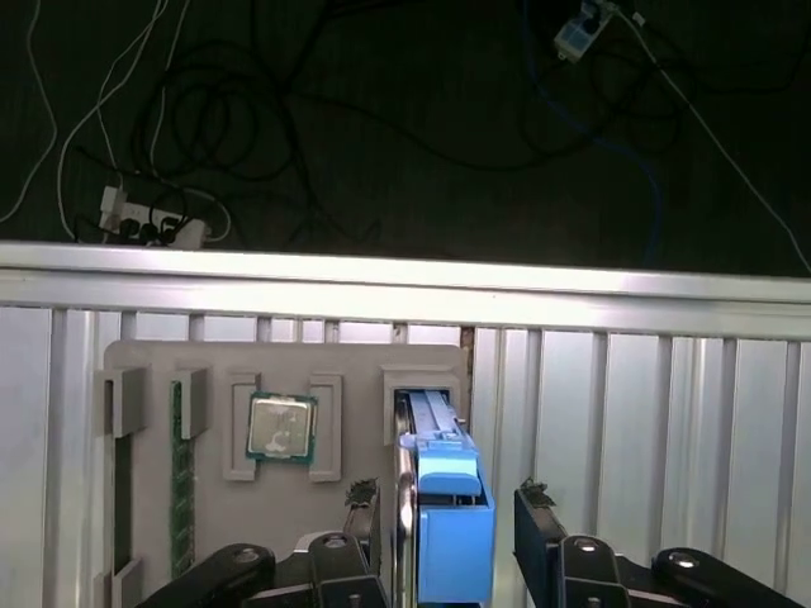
[request] If I'm looking through this camera, how far away is the processor chip? I need it in centimeters. Reply in plain English.
[reply] Somewhere near 27.2cm.
[request] If I'm looking through this camera, how far away is the disk? I need it in centimeters. Reply in plain English.
[reply] Somewhere near 13.4cm.
[request] If I'm looking through this camera, how far away is the grey holder tray? I need it in centimeters. Reply in plain English.
[reply] Somewhere near 28.5cm.
[request] gripper aperture needed for the processor chip? I need it in centimeters. Reply in plain English.
[reply] I'd estimate 3.5cm.
